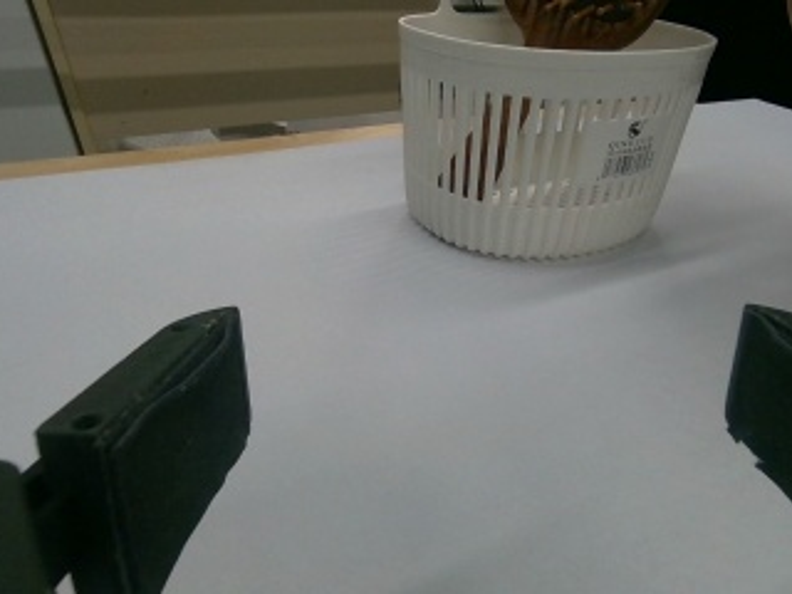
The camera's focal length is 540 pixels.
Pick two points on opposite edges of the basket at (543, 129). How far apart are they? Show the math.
Physical size ~ 13.8 cm
Opposite edges: (404, 121), (677, 149)
Size in pixels = sqrt((677 - 404)**2 + (149 - 121)**2) = 274 px
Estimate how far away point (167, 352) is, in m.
0.072
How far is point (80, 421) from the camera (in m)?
0.058
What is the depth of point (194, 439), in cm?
7.1
